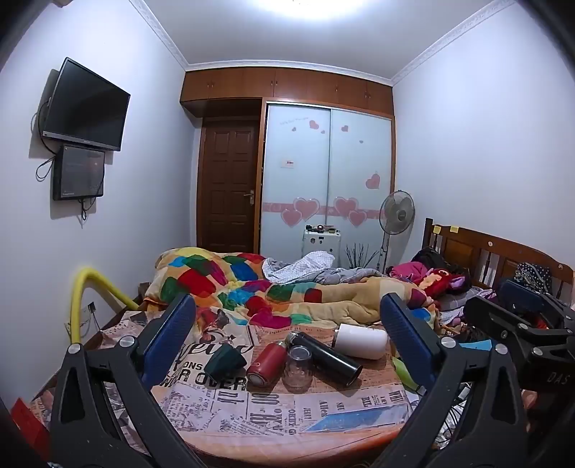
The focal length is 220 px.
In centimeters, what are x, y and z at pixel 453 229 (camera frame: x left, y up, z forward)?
(-122.1, 2.0, 130.6)

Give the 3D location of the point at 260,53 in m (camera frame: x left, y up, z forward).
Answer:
(0.312, 1.969, 1.840)

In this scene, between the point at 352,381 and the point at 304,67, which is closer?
the point at 352,381

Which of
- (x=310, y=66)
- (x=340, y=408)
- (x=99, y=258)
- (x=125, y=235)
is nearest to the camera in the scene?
(x=340, y=408)

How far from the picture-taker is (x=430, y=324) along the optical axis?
0.75 m

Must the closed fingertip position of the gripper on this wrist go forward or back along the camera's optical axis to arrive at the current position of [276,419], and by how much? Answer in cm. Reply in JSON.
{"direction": "forward", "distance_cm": 19.1}

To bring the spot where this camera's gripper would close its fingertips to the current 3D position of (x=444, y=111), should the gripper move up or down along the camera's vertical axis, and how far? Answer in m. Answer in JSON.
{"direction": "up", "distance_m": 1.052}

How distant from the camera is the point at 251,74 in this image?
2.06m

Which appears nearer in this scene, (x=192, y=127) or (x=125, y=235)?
(x=125, y=235)

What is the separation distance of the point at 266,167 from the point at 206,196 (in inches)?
42.62

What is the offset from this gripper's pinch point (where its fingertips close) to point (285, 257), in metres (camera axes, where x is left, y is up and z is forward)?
(0.031, -0.243, 2.331)

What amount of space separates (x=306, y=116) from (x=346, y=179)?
2.772 feet

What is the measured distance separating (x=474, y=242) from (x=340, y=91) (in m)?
2.10

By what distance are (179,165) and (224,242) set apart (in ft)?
4.00

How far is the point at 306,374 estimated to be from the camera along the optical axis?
42.1 centimetres

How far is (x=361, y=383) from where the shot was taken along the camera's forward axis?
1.355 feet

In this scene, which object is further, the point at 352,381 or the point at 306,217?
the point at 306,217

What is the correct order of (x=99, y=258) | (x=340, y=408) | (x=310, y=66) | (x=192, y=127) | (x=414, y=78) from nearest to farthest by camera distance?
(x=340, y=408)
(x=99, y=258)
(x=414, y=78)
(x=310, y=66)
(x=192, y=127)

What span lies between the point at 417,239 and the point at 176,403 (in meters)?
2.19

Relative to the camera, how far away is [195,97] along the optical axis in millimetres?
2073

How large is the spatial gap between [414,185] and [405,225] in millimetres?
429

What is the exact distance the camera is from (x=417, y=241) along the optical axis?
1882 millimetres

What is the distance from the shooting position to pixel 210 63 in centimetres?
196.6

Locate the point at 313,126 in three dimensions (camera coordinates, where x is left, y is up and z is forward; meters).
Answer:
(-0.283, 1.163, 2.248)

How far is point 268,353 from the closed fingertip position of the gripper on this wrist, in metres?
0.41

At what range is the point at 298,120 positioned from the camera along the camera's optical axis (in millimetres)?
2233

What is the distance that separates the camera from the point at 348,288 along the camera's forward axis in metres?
0.95
